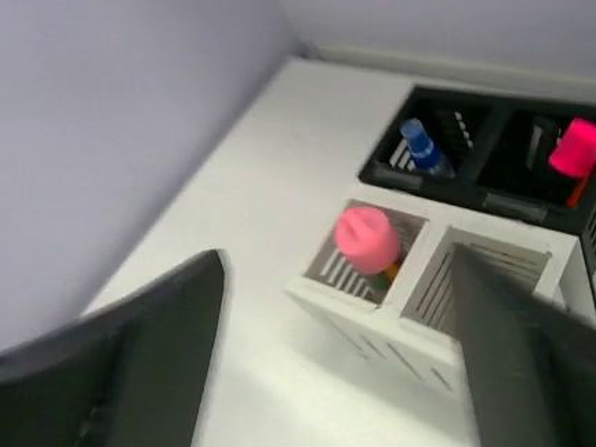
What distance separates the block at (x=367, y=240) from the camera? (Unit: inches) About 14.9 inches.
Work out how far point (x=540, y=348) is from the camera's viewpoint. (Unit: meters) I'd say 0.078 meters.
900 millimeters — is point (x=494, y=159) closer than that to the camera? yes
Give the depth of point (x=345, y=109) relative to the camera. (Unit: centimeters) I'd estimate 71.5 centimeters.
